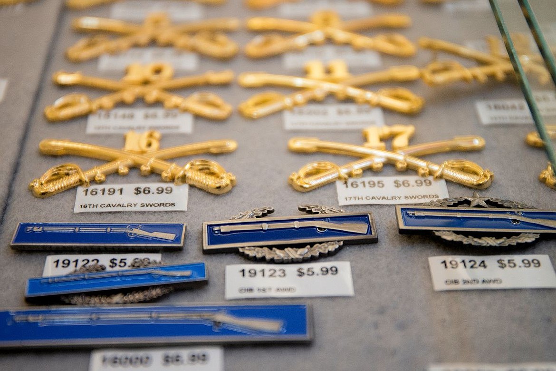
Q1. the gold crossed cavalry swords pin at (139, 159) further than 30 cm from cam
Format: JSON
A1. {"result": false}

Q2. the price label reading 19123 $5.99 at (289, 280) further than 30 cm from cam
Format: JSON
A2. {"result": false}

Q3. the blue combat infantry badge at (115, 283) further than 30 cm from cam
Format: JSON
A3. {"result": false}

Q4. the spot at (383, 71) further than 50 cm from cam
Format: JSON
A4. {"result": false}

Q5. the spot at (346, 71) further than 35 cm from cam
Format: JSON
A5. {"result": false}

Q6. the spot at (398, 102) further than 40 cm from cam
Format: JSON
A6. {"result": false}

